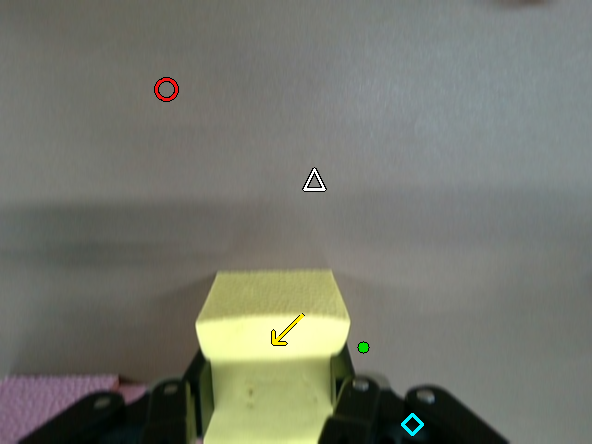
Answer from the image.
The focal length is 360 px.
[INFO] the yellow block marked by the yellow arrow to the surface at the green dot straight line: 8cm
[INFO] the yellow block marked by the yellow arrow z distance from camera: 13cm
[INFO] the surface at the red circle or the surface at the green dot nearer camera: the surface at the red circle
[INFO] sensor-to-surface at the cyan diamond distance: 10cm
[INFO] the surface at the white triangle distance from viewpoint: 18cm
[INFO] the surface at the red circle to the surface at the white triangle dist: 8cm
